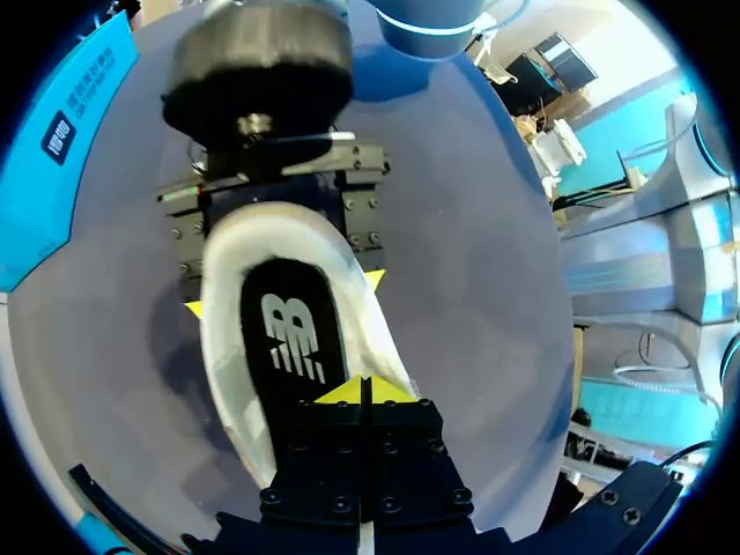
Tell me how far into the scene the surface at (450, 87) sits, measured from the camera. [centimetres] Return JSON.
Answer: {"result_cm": 26.4}
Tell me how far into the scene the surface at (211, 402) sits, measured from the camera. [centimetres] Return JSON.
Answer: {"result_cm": 14.6}
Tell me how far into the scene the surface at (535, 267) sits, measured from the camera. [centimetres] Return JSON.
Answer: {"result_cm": 26.2}
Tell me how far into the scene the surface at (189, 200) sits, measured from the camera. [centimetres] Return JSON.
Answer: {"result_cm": 10.0}
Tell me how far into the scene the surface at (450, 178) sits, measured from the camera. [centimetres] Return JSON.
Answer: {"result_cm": 23.3}
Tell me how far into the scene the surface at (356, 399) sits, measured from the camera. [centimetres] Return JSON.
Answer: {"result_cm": 9.0}
